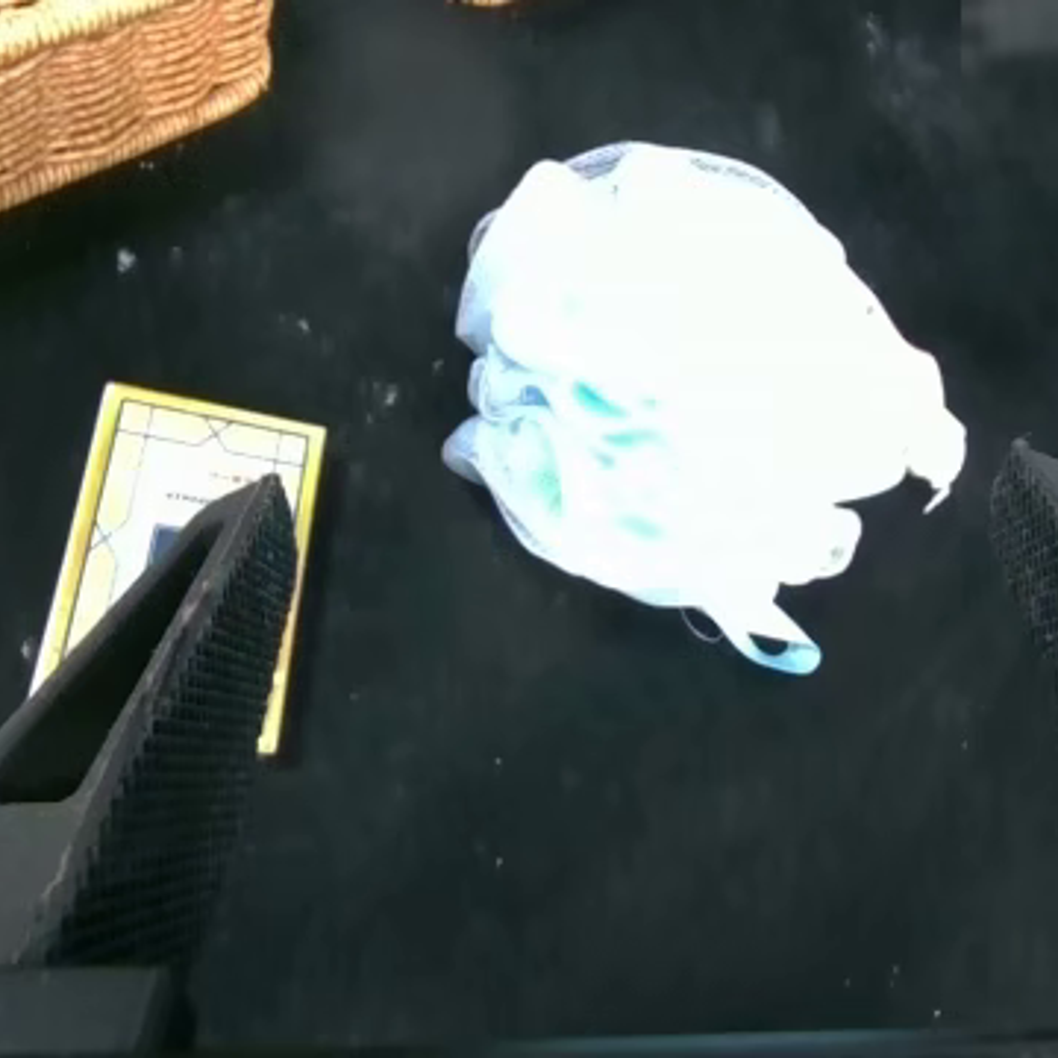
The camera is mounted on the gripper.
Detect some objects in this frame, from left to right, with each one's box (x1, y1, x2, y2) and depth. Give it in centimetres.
- yellow white box: [32, 385, 326, 755]; 26.7 cm
- white plastic bag: [444, 144, 964, 673]; 25.6 cm

